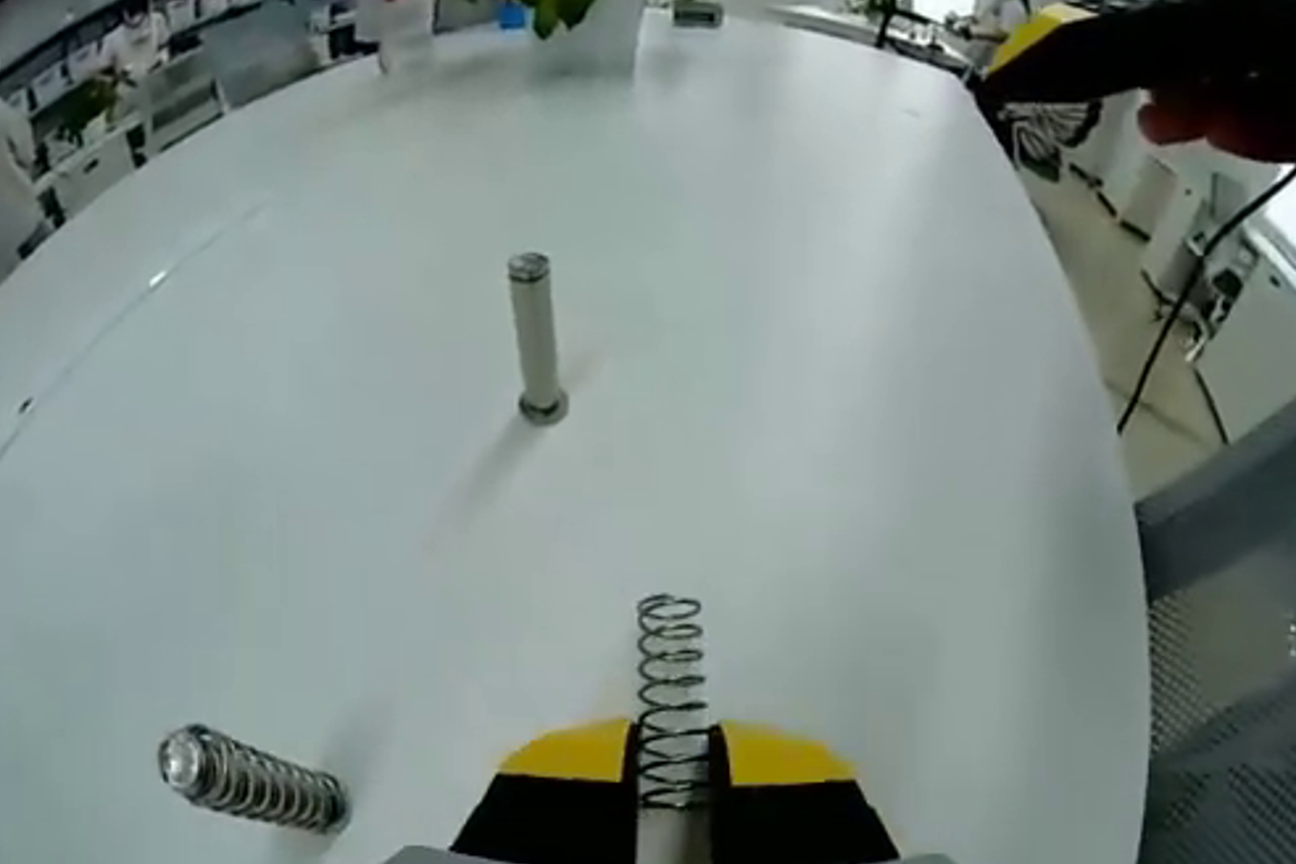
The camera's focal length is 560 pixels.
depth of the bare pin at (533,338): 15.8 centimeters
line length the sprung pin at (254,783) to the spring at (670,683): 10.0 centimeters
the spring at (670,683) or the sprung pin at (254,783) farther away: the spring
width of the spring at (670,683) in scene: 1.7 centimeters
